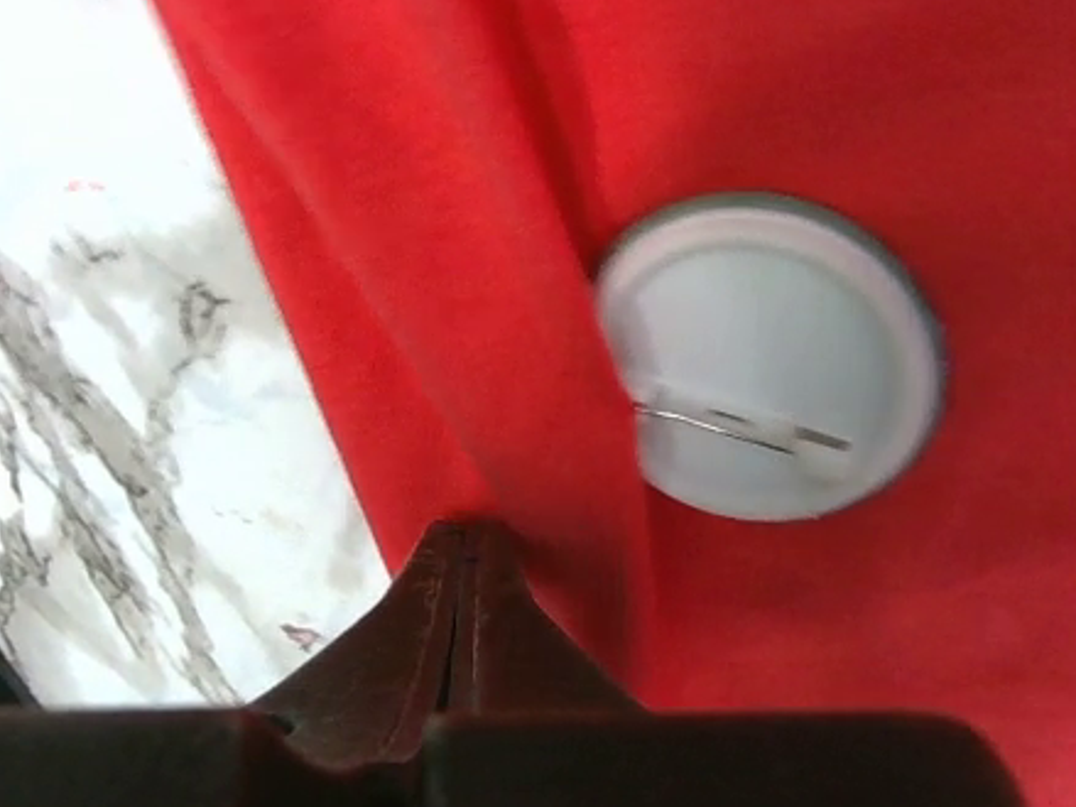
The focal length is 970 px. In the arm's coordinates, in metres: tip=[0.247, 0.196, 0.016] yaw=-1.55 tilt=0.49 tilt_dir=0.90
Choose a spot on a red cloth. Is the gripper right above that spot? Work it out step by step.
Red cloth: at (469, 45)
Spot straight below the gripper: (470, 540)
Offset right in the image: about 0.007 m
Offset up in the image: about 0.076 m
Image right, in the arm's axes = (cos(yaw), sin(yaw)) = (cos(-1.55), sin(-1.55)) = (0.021, -1.000)
Image up, in the arm's axes = (-sin(yaw), cos(yaw)) = (1.000, 0.021)
Move = offset right * image right + offset up * image up = 0.007 * (0.021, -1.000) + 0.076 * (1.000, 0.021) = (0.076, -0.005) m
Goal = tip + move = (0.247, 0.196) + (0.076, -0.005) = (0.323, 0.191) m
Length of the move = sqrt(0.076^2 + (-0.005)^2) = 0.076 m
Lined up (within 0.02 m)? 0.076 >= 0.02, so no
